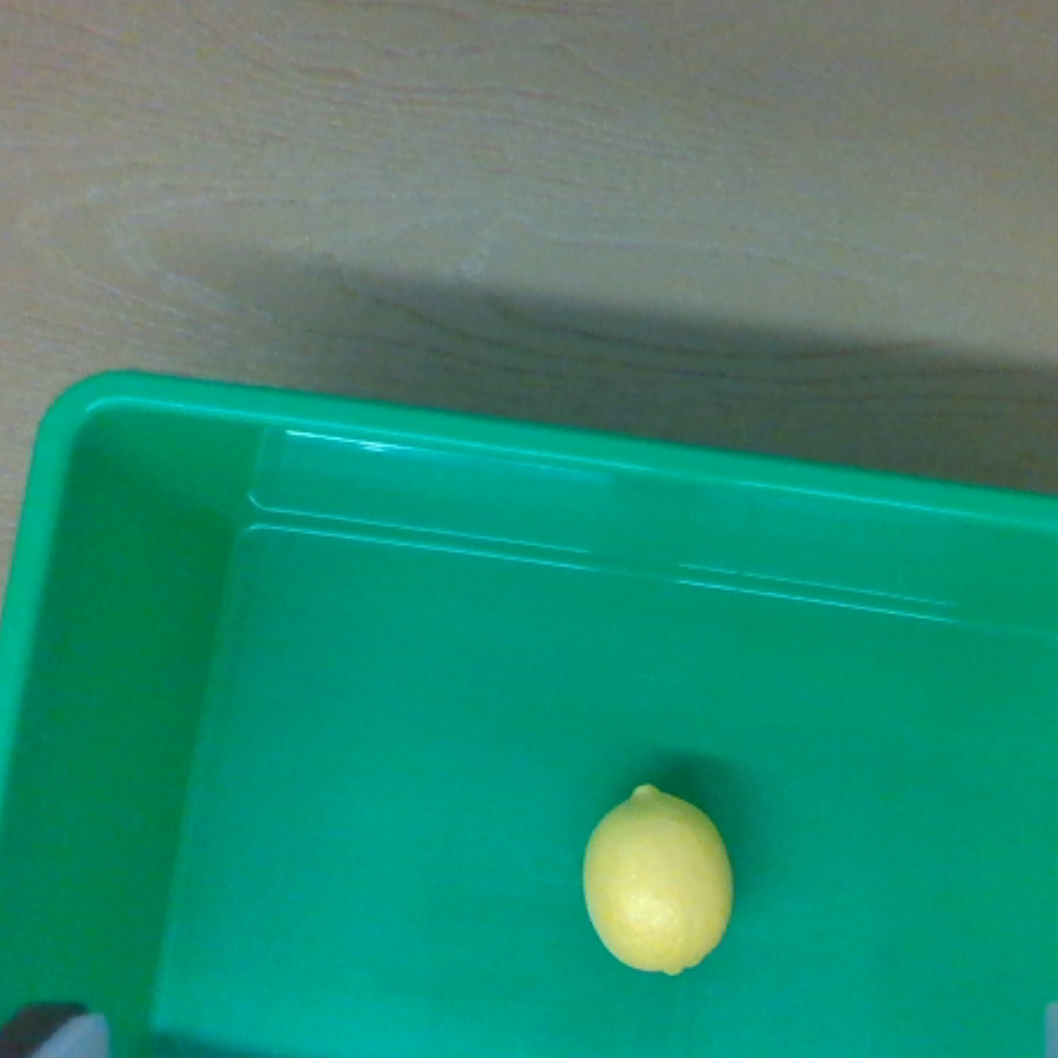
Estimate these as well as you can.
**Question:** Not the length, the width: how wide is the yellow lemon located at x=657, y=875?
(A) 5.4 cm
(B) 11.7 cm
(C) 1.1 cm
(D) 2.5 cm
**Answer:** A

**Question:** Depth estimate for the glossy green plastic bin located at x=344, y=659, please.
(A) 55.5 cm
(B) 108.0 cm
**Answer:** A

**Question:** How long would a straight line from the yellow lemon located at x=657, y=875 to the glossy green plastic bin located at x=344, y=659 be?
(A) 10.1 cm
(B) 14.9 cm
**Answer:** B

